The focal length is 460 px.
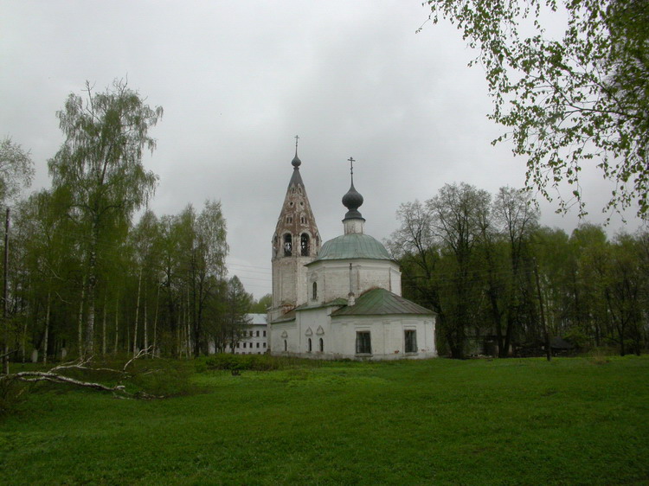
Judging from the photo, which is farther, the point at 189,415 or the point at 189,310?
the point at 189,310

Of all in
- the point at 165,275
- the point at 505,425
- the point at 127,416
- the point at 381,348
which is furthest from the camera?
the point at 165,275

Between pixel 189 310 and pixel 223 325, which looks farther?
pixel 223 325

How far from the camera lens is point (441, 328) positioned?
30.5 metres

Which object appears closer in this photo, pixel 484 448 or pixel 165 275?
pixel 484 448

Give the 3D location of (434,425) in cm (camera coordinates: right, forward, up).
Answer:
(188, 781, -310)

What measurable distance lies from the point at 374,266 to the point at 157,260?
45.1 feet

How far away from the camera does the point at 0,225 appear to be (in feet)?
68.5

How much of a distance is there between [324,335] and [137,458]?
867 inches

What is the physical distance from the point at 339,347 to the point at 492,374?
1232 cm

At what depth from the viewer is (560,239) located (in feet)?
128

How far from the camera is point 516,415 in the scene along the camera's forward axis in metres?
8.32

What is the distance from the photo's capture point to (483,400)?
9.86 metres

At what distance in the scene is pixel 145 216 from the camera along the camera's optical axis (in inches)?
1167

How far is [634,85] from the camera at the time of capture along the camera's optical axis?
258 inches

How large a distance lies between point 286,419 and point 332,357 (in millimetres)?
18568

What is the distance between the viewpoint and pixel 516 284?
28.8m

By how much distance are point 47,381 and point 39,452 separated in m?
6.87

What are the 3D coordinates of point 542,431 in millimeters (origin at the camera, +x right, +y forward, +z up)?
(3429, 7234, -2979)

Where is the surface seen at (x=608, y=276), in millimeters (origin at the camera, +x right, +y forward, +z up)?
(18517, 29906, -2170)

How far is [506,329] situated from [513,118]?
26810mm

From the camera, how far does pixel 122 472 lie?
5992 mm

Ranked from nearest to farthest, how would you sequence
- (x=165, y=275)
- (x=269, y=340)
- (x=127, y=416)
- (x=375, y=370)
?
1. (x=127, y=416)
2. (x=375, y=370)
3. (x=165, y=275)
4. (x=269, y=340)
